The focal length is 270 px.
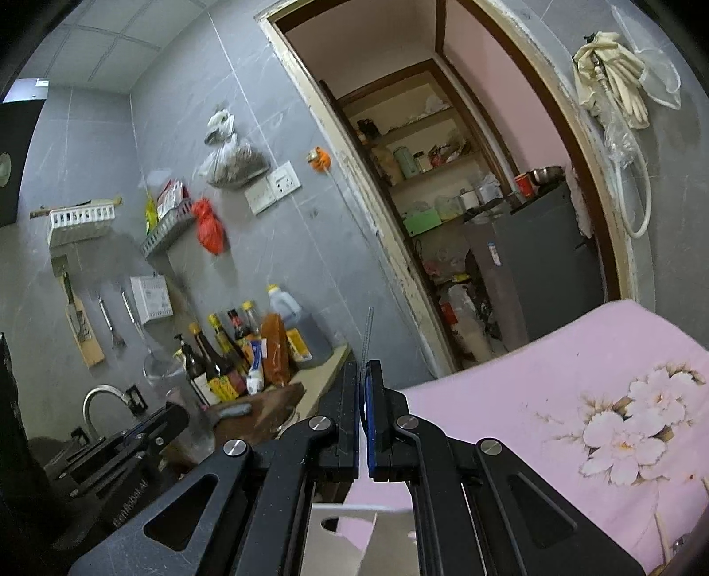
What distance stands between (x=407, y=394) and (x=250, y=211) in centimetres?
66.5

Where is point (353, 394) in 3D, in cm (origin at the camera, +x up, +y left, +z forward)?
(-3.4, 0.1, 9.3)

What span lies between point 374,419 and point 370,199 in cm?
67.2

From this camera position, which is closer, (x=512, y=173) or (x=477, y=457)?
(x=477, y=457)

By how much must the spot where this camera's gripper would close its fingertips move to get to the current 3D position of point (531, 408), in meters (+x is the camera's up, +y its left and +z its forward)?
(-0.093, -0.206, 0.126)

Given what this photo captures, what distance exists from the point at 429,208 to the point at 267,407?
1.667 metres

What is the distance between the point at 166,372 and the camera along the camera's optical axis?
2.291ft

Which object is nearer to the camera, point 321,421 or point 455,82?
point 321,421

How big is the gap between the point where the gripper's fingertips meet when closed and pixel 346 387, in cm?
3.2

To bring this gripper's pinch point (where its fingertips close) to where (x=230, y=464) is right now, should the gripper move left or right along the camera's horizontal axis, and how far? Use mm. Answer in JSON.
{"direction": "left", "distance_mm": 35}

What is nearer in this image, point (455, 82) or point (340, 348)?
point (340, 348)

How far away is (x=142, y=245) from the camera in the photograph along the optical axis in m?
0.747

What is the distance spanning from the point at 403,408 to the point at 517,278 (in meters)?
1.084

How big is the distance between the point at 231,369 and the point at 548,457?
30.66 inches

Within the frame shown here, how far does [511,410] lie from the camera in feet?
0.892

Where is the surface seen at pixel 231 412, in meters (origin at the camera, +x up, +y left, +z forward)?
(-0.263, 0.291, 0.546)

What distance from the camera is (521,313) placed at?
100.3 centimetres

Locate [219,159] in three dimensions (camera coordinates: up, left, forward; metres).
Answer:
(0.392, 0.385, 0.624)

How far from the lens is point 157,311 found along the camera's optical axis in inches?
27.56

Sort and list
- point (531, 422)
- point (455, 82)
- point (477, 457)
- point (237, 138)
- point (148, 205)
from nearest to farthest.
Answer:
point (477, 457)
point (531, 422)
point (237, 138)
point (148, 205)
point (455, 82)

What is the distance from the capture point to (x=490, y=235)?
3.286 ft

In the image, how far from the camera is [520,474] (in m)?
0.049

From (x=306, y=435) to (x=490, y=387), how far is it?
1.087 feet

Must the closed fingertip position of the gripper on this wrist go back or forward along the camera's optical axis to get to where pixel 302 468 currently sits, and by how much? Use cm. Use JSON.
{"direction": "back", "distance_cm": 7.0}

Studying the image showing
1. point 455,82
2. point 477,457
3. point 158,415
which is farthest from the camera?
point 455,82

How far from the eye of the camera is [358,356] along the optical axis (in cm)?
79.7

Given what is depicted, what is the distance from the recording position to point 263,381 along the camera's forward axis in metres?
0.709
